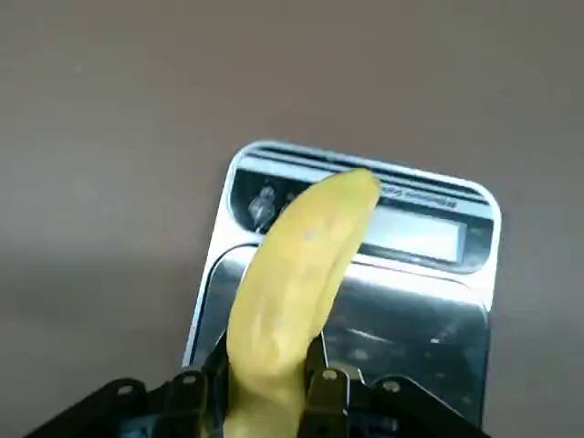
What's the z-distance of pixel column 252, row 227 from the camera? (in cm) 19.7
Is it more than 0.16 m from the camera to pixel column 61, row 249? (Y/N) Y
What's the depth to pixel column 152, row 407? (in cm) 10.3
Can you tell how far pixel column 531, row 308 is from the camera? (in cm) 20.7
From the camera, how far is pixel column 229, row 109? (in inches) 9.0
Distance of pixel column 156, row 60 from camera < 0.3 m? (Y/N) Y
